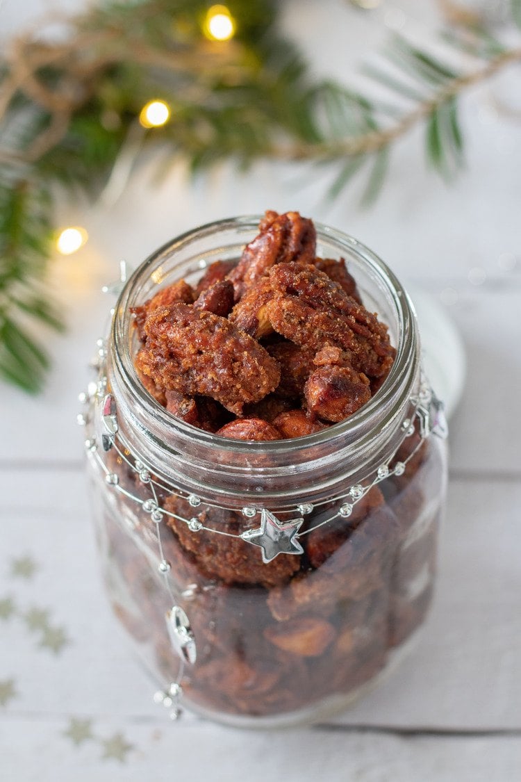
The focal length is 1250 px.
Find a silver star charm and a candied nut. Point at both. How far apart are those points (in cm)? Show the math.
Silver star charm: pixel (275, 536), depth ≈ 28.4 cm
Candied nut: pixel (206, 357), depth ≈ 28.2 cm
Offset in the image plane ≈ 4.3 cm
Depth offset = 28.4 − 28.2 = 0.2 cm
Total distance = √(offset in the image plane² + depth offset²) = √(4.3² + 0.2²) = 4.3 cm
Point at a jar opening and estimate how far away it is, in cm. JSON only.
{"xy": [281, 450], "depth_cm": 27.3}
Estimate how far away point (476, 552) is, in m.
0.405
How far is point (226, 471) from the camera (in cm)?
28.1
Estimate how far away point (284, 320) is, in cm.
28.4
